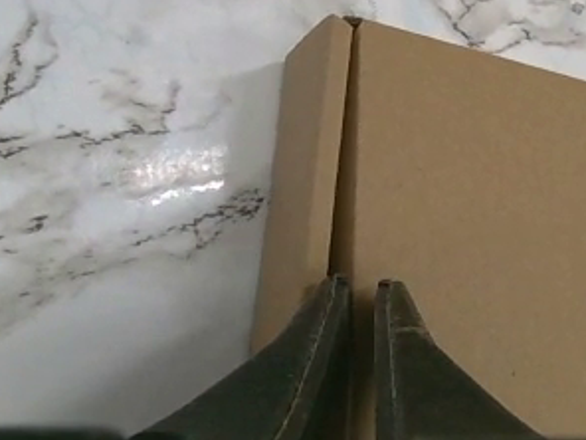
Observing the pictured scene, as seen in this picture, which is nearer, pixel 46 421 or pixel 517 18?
pixel 46 421

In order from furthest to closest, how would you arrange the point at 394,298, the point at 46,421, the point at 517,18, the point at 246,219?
the point at 517,18 > the point at 246,219 > the point at 46,421 > the point at 394,298

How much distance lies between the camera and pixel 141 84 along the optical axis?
0.581ft

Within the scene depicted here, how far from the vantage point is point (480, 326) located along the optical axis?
158 millimetres

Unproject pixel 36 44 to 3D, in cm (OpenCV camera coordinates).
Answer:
(-5.3, -3.7, 17.0)

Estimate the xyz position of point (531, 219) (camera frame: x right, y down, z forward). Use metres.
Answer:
(0.054, 0.000, 0.170)

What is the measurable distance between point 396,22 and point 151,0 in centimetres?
6.4

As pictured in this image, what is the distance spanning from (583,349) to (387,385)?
0.09m

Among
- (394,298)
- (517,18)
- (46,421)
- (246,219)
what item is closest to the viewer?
(394,298)

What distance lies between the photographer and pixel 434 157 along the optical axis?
0.16 m

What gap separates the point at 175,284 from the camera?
0.573ft

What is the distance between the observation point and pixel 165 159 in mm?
177

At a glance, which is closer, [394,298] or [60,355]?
[394,298]

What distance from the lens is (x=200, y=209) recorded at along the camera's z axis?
17.9 cm

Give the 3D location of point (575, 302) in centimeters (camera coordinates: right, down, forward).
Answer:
(6.3, 1.9, 16.8)

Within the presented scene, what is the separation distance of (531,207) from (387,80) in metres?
0.04

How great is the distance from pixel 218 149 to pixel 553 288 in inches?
3.24

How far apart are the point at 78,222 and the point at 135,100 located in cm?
3.0

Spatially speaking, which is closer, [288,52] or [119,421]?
[119,421]

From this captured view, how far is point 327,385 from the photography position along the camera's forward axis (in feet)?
0.37

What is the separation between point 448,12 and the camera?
21.2cm

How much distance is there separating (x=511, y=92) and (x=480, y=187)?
2.8cm

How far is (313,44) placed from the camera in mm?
173
